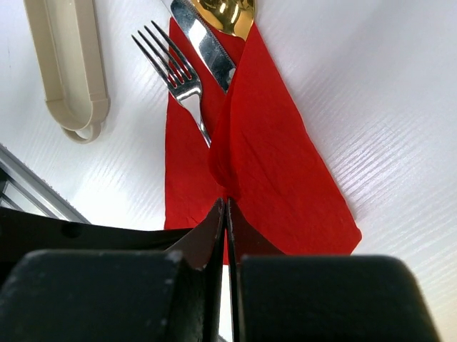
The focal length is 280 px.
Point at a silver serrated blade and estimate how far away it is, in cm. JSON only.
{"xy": [205, 43], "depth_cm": 19.7}
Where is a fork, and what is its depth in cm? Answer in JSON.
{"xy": [183, 82], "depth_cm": 21.3}
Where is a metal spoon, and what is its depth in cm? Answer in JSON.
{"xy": [230, 17], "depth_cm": 18.6}
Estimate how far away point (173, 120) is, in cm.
22.7
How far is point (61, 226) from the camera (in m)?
0.119
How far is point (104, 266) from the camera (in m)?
0.033
